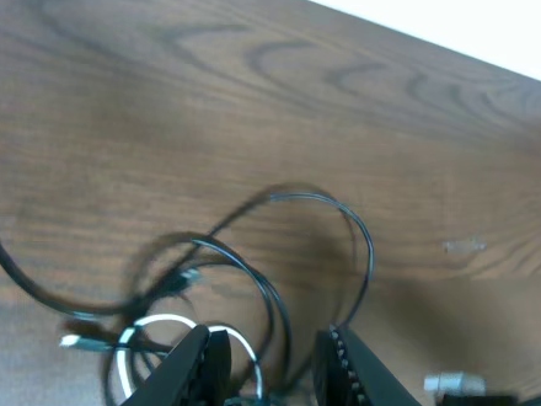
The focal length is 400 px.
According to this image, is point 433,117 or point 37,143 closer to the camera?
point 37,143

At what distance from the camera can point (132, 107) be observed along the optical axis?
35.2cm

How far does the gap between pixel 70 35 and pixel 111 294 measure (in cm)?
22.2

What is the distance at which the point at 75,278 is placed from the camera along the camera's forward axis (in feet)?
0.98

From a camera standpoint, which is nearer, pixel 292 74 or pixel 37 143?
pixel 37 143

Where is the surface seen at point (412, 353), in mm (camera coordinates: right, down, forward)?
(157, 166, 436)

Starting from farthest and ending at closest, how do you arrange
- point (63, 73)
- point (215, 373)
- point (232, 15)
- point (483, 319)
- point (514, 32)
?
point (514, 32)
point (483, 319)
point (232, 15)
point (63, 73)
point (215, 373)

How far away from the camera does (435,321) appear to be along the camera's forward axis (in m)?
0.47

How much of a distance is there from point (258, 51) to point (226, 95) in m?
0.07

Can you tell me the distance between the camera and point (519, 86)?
69.1cm

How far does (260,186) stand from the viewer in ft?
1.29

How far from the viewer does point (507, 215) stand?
58.2 centimetres

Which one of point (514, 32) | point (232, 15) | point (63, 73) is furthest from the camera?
point (514, 32)

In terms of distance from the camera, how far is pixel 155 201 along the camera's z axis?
0.34m

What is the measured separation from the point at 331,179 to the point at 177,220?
179mm

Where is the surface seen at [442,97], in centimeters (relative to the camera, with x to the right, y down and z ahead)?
(24.7, -15.2, 57.4)

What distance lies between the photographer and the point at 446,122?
56.5cm

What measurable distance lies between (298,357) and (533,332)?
0.39m

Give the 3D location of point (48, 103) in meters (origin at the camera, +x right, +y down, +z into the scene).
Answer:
(-0.178, -0.079, 0.320)

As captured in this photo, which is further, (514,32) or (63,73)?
(514,32)

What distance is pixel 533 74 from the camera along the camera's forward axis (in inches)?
28.23

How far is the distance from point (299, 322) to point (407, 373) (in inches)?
5.80

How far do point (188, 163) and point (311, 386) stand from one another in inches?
9.30
